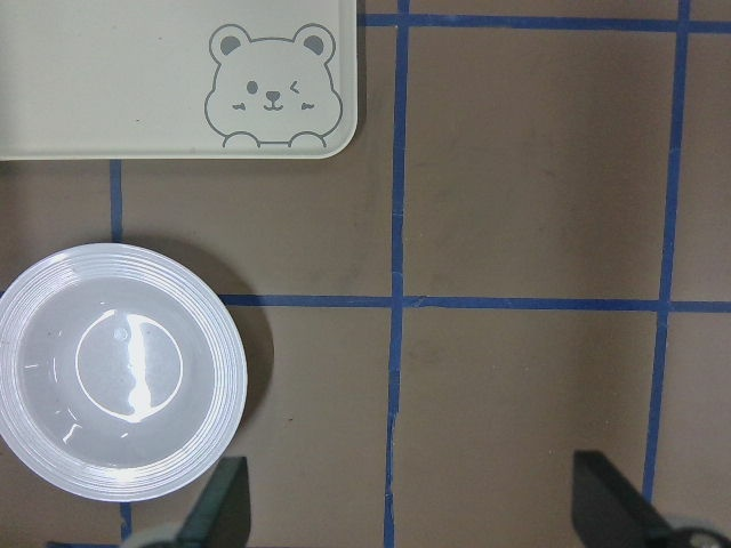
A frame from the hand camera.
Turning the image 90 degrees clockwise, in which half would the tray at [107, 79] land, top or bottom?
Top.
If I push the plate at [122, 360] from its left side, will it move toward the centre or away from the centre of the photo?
Toward the centre.
